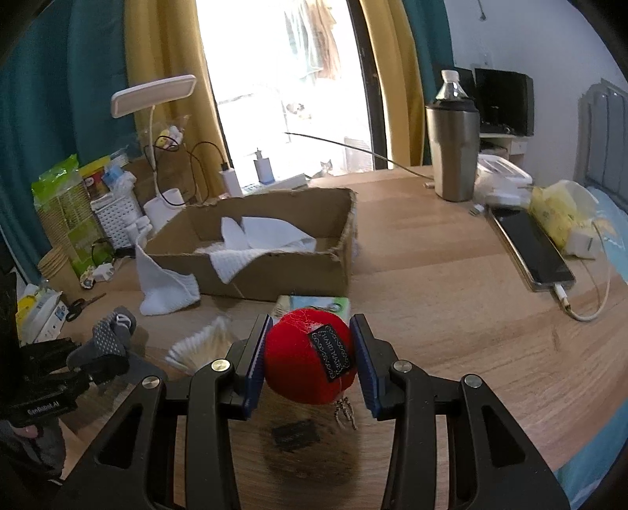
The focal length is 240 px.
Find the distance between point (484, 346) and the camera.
Approximately 0.149 metres
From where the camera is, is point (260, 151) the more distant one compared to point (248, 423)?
Yes
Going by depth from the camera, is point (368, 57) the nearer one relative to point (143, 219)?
No
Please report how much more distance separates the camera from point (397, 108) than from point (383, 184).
Approximately 0.361 metres
